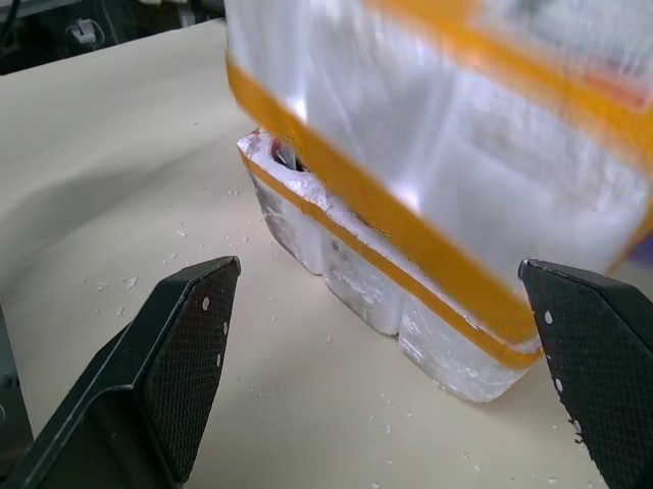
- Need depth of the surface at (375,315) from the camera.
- About 294 mm.
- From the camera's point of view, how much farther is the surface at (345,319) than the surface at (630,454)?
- About 255 mm.
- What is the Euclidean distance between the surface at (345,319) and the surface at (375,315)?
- About 34 mm.
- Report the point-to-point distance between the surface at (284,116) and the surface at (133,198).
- About 260 mm.
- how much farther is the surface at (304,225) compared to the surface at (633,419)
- About 234 mm.
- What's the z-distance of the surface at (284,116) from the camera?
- About 231 mm.
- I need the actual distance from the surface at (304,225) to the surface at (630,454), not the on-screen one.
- About 247 mm.
